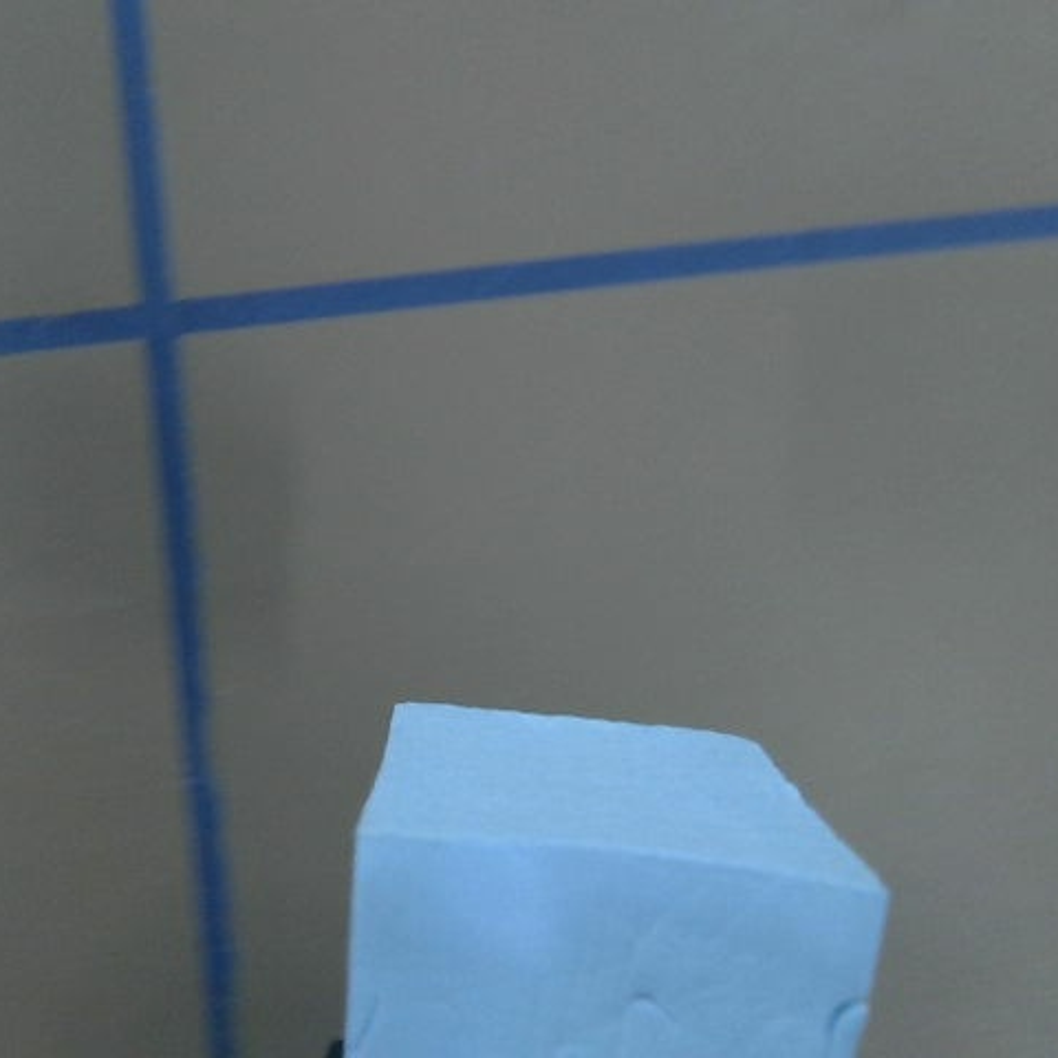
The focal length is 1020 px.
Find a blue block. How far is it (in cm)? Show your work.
Location: (580, 887)
Edges: (355, 881), (878, 881)
Span in pixels = 878 - 355 = 523 px
True span ≈ 6.7 cm
Distance = focal length * true span / span in pixels = 1020 * 6.7 / 523 = 13.1 cm
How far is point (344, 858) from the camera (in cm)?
32.3
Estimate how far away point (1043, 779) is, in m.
0.33
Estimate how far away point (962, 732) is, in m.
0.33
